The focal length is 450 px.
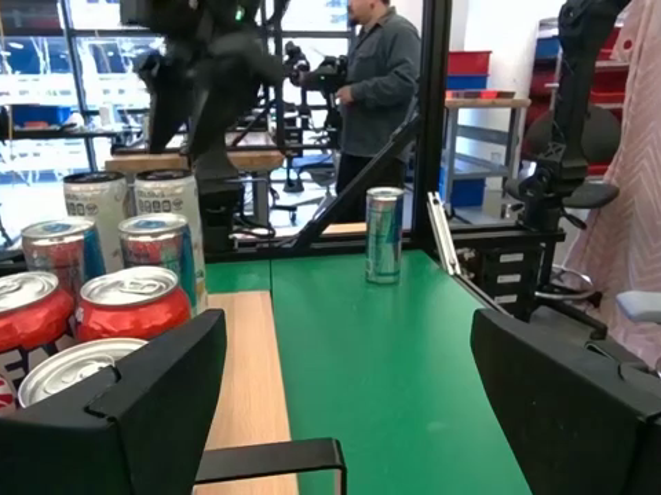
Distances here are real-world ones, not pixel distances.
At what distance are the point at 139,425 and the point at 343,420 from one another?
0.366m

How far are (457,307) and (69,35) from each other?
4.015m

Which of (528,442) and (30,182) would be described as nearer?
(528,442)

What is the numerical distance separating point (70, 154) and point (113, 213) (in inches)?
152.36

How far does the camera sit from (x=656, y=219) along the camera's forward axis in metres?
2.271

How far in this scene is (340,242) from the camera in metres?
0.834

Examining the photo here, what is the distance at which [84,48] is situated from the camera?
137.60 inches

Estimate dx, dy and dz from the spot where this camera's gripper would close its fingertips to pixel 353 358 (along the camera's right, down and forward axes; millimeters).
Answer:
(20, 104, 390)

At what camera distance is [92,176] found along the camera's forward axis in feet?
1.379

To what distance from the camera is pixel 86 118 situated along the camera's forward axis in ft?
11.660

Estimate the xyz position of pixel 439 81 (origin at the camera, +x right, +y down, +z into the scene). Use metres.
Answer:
(0.182, -0.278, 0.757)

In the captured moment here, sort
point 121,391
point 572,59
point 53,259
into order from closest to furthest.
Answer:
point 121,391 → point 53,259 → point 572,59

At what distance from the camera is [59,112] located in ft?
11.404

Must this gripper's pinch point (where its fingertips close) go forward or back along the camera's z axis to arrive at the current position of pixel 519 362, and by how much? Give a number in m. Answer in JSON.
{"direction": "back", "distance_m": 0.021}

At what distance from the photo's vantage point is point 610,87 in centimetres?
342.6

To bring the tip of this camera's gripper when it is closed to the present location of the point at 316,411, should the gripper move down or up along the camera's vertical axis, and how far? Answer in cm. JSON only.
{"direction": "down", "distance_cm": 13.3}

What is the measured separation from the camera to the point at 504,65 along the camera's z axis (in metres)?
4.351

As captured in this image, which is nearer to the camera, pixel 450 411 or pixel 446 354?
pixel 450 411

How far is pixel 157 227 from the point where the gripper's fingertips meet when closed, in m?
0.266

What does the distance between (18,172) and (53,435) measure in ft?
14.650

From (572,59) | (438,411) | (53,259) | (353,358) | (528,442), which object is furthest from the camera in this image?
(572,59)

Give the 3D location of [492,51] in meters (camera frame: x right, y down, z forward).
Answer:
(1.543, -1.878, 4.336)

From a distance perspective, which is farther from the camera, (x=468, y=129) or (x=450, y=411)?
(x=468, y=129)

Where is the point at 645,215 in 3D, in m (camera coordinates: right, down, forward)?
(1.614, -0.165, 2.352)

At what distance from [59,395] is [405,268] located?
0.720 metres

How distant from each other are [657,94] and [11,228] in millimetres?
4498

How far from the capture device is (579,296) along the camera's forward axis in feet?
8.800
